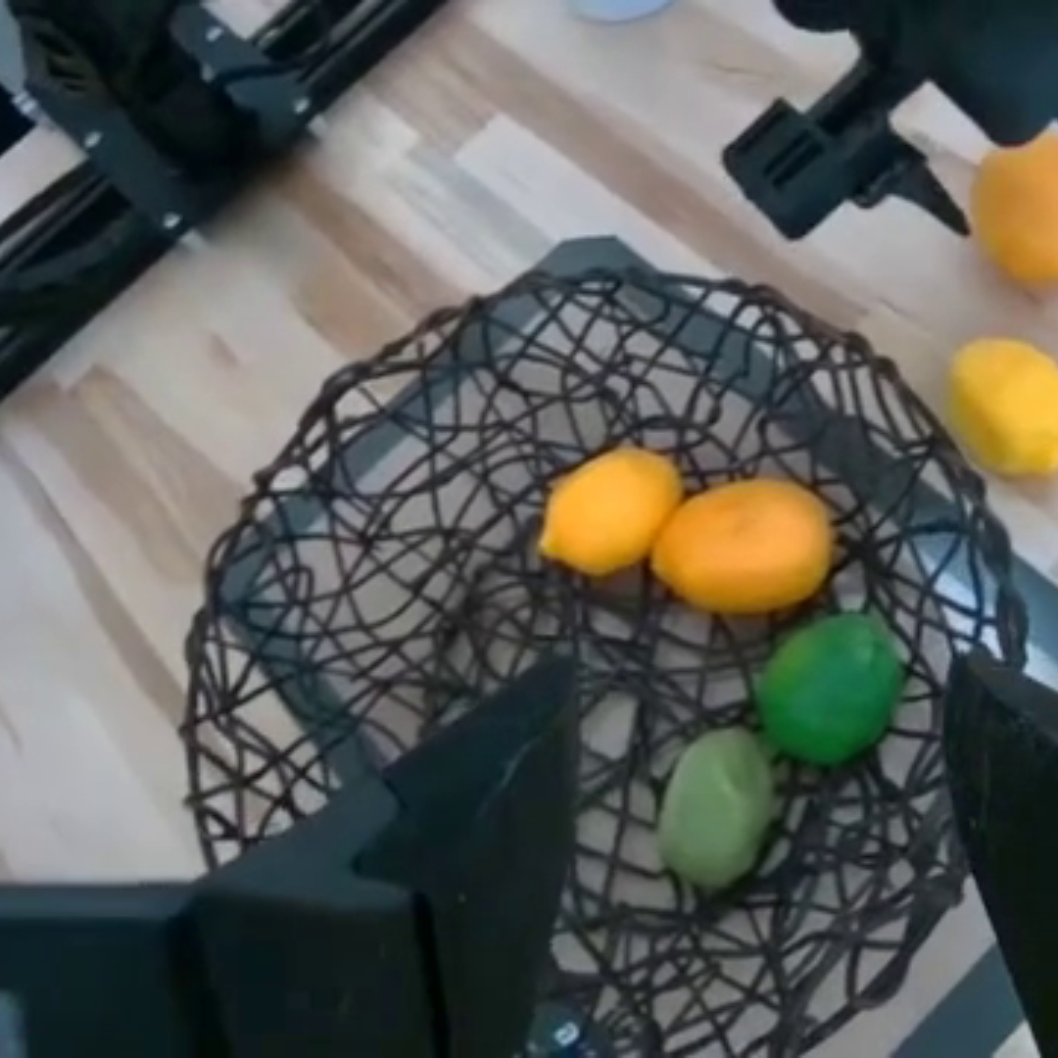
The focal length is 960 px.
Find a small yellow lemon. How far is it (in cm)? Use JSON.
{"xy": [618, 495], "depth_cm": 42.0}
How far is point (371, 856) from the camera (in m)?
0.06
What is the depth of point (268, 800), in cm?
45.4
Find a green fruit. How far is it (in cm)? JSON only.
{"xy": [833, 671], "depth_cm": 36.9}
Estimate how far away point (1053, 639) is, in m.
0.41
